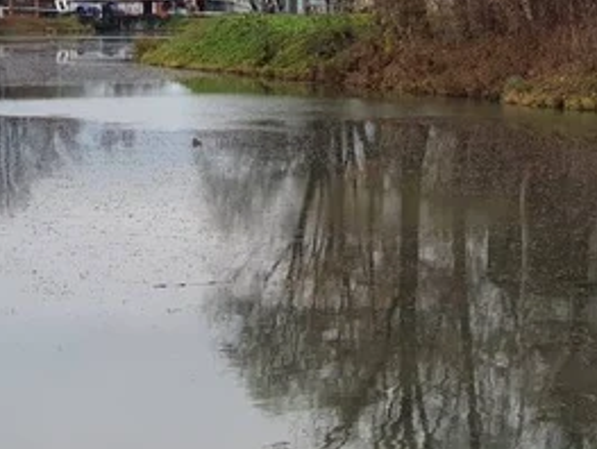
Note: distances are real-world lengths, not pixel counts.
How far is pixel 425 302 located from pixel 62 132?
53.7 feet

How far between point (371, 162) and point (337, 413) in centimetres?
1330

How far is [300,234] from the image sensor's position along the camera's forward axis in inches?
586

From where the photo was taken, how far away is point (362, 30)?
45420 millimetres

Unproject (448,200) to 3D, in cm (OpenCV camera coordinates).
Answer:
(180, -28, 1705)

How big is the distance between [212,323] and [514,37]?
1089 inches

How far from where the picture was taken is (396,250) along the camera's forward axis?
13747mm

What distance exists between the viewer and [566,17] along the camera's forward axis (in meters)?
36.2

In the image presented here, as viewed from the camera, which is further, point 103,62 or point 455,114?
point 103,62

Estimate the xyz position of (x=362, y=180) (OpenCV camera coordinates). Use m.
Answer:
(0.86, -0.60, 19.31)

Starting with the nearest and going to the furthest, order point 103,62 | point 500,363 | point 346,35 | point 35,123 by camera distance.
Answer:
point 500,363
point 35,123
point 346,35
point 103,62

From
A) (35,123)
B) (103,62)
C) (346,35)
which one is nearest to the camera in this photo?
(35,123)

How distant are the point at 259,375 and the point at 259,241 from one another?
199 inches

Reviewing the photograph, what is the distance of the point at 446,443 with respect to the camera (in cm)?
782

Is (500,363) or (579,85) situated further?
(579,85)

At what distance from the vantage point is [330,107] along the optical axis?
34052 mm

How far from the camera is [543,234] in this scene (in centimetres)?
1438

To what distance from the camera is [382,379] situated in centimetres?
915

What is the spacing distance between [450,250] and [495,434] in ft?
19.0

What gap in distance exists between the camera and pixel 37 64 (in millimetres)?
57570

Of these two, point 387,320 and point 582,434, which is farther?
point 387,320

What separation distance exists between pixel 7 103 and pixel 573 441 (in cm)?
2889

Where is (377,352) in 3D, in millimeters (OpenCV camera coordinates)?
(546, 877, 9821)
